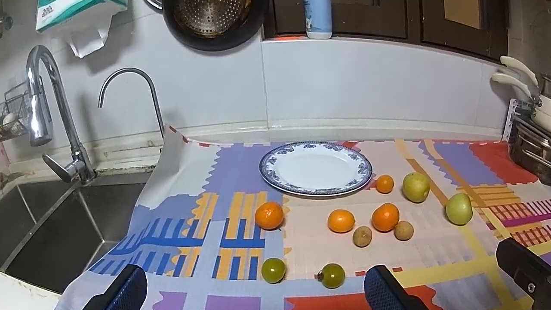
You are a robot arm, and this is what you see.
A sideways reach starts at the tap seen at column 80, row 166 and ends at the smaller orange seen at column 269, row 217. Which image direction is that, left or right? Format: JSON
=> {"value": "right"}
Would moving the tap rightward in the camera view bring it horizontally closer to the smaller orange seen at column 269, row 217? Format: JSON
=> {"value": "yes"}
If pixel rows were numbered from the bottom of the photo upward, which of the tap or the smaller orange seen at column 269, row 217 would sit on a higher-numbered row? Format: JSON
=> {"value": "the tap"}
